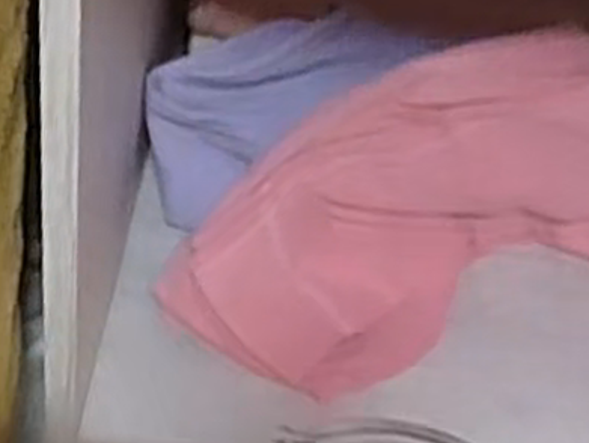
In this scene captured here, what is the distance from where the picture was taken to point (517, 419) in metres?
0.714

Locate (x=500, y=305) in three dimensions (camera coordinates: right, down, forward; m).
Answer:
(0.131, 0.053, 0.767)

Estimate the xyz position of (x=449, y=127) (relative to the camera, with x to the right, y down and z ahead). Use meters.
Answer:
(0.092, -0.056, 0.718)

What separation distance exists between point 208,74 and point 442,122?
0.489 feet

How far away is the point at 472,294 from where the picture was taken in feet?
2.521

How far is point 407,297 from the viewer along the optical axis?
0.750 m

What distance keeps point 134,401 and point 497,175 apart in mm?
268

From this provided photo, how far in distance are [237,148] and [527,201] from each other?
18.6 centimetres

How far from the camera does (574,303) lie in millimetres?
783

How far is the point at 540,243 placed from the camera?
807mm

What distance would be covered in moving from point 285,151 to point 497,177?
13.6 centimetres

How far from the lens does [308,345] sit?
70.1 centimetres

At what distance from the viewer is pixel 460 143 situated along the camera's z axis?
0.723 metres

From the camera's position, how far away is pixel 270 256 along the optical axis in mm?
691

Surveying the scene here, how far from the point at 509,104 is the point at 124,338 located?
27.7 centimetres

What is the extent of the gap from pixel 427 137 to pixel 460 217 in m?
0.078

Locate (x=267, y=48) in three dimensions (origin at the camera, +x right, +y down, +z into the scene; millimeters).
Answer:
(-17, -109, 757)

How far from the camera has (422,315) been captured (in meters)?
0.749
